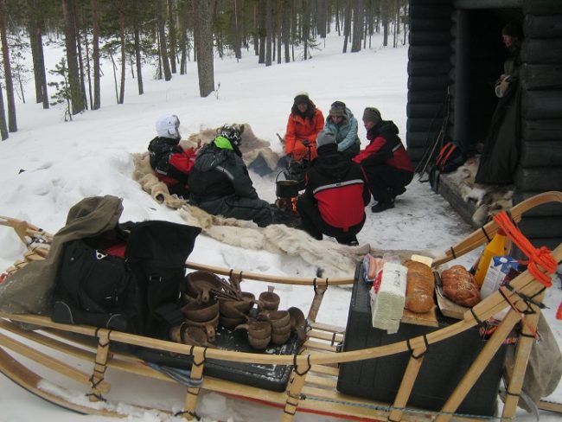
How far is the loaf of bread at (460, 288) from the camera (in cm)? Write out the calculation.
Edges: (460, 265), (460, 306)
Actual size ≈ 19.5 cm
Size in the image = 306 − 265 = 41 px
Focal length ≈ 490 px
Depth = focal length × actual size ÷ size in the image = 490 × 19.5 ÷ 41 = 233.0 cm
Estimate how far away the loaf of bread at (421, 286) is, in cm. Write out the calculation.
Edges: (419, 262), (419, 313)
Actual size ≈ 24.2 cm
Size in the image = 313 − 262 = 51 px
Depth = focal length × actual size ÷ size in the image = 490 × 24.2 ÷ 51 = 232.5 cm
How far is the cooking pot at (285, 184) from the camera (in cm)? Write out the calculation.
Edges: (283, 171), (283, 198)
Actual size ≈ 31.9 cm
Size in the image = 198 − 171 = 27 px
Depth = focal length × actual size ÷ size in the image = 490 × 31.9 ÷ 27 = 578.9 cm
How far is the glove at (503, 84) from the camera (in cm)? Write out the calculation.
Edges: (507, 74), (497, 97)
Actual size ≈ 23.6 cm
Size in the image = √((507 − 497)² + (97 − 74)²) = 25 px
Depth = focal length × actual size ÷ size in the image = 490 × 23.6 ÷ 25 = 462.6 cm
